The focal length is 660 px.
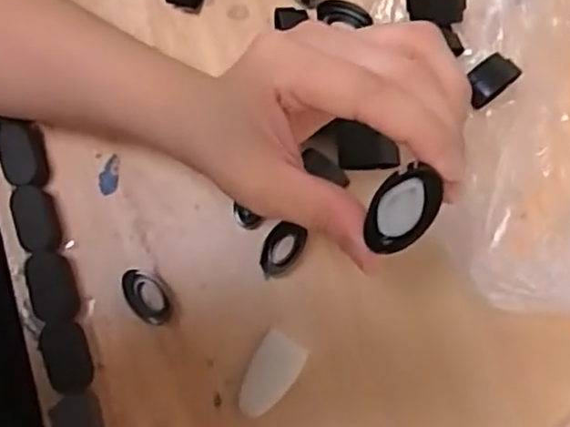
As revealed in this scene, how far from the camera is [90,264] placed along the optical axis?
379 mm

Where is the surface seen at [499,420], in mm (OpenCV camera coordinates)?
(110, 105, 351)

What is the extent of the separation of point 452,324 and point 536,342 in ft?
0.144

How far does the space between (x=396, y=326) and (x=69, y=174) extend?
0.203m

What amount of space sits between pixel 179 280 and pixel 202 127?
0.129 metres

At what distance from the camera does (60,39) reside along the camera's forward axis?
0.312 m

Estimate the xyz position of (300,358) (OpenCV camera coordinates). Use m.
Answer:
(0.009, 0.075, 0.359)

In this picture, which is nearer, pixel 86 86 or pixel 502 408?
pixel 86 86

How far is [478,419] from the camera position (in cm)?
35.2

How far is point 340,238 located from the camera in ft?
0.771

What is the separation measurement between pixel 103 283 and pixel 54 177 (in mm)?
67

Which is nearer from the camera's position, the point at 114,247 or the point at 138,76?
the point at 138,76

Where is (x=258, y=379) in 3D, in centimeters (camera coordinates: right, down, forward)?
(-1.4, 8.6, 36.3)

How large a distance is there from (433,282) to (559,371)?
7.7 centimetres

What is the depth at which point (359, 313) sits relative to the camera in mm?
365

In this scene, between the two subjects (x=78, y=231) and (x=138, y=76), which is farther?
(x=78, y=231)

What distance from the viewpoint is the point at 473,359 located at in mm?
355

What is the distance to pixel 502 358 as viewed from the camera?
1.161 ft

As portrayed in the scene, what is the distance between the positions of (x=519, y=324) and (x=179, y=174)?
0.663ft

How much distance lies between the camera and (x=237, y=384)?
0.366m

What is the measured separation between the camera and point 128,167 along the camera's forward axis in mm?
386
